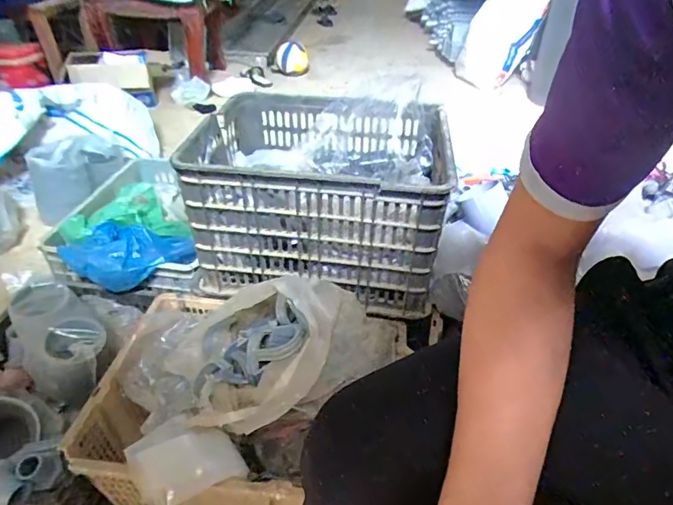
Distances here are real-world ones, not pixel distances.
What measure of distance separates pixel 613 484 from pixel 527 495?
0.107 metres

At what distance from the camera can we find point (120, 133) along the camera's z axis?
5.671ft

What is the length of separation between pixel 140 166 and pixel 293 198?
749 millimetres

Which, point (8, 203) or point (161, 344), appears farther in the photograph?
point (8, 203)

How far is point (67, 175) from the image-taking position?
1.423 metres

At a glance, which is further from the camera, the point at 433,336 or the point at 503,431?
the point at 433,336

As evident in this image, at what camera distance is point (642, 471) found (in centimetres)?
35.2

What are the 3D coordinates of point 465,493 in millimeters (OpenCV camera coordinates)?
(87, 161, 307)

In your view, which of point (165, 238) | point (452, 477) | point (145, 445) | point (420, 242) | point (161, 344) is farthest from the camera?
point (165, 238)

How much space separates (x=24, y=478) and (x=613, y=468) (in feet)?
2.358

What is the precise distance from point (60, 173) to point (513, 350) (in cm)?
149.8

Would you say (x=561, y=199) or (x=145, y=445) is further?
(x=145, y=445)

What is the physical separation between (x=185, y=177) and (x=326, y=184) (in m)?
0.224

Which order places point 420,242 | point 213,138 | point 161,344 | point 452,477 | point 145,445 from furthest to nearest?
point 213,138, point 161,344, point 420,242, point 145,445, point 452,477

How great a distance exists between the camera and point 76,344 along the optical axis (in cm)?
79.5

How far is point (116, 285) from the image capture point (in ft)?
3.021

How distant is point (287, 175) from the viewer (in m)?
0.697

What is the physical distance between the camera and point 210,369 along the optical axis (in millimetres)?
755

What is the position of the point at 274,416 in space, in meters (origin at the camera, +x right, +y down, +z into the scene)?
(-0.086, 0.227, 0.630)

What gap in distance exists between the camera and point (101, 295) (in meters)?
0.998

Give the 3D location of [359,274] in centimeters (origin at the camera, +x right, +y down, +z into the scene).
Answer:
(4.0, 3.8, 80.3)

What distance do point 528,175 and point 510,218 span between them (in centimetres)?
4.7

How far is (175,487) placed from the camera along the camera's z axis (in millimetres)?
574
